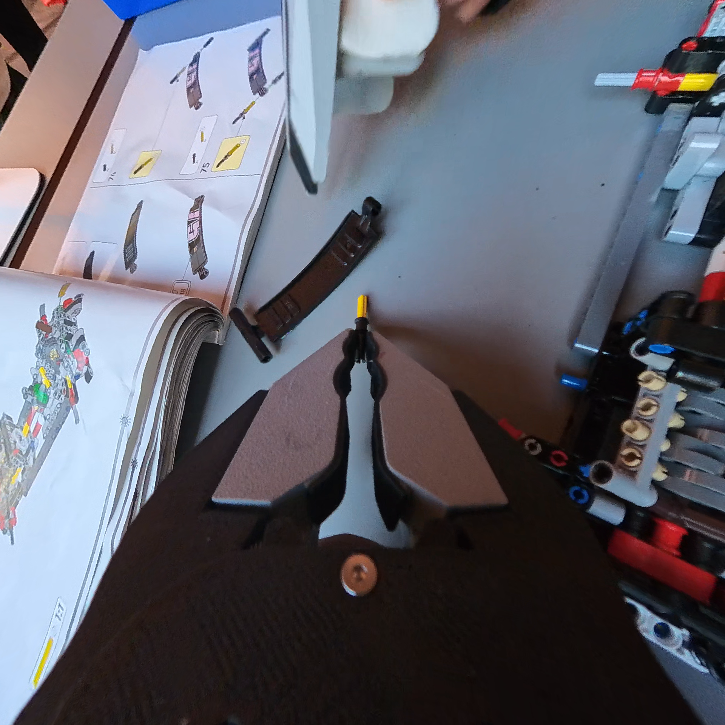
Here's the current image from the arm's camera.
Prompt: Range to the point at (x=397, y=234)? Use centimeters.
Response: Approximately 17cm.

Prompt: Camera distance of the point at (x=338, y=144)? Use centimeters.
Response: Approximately 20cm.

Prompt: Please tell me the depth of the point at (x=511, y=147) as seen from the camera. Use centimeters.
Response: Approximately 16cm.

